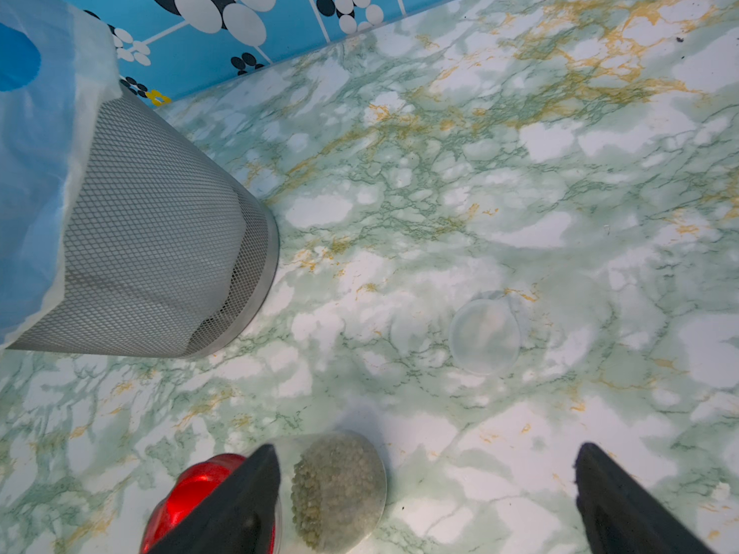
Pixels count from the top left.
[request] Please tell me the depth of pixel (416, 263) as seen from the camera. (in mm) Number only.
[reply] 305
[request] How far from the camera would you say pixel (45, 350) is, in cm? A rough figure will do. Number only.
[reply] 28
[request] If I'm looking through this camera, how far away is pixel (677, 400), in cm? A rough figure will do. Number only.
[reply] 19
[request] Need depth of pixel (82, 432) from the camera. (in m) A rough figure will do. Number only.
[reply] 0.41
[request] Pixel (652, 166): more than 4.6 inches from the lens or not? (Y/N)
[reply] Y.
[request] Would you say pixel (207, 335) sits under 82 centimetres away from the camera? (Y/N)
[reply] Y.
